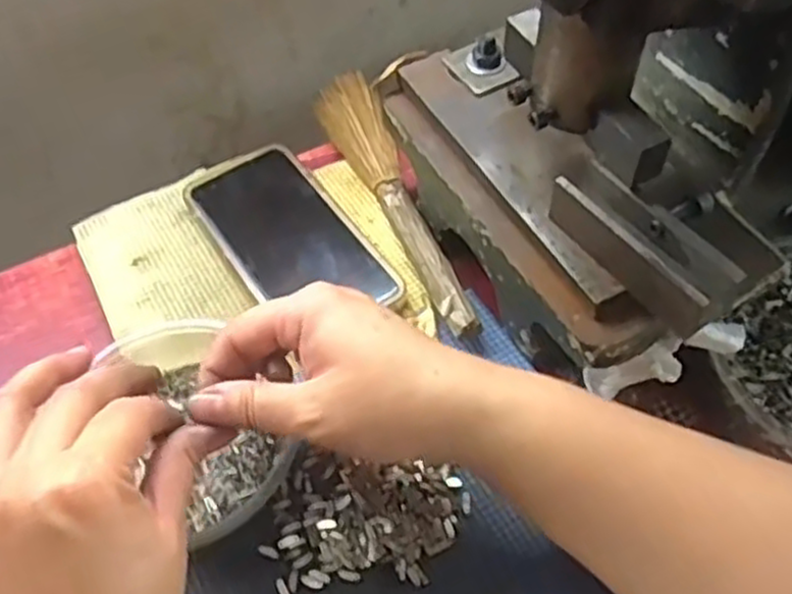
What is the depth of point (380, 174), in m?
0.479
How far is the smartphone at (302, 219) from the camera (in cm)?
47.1
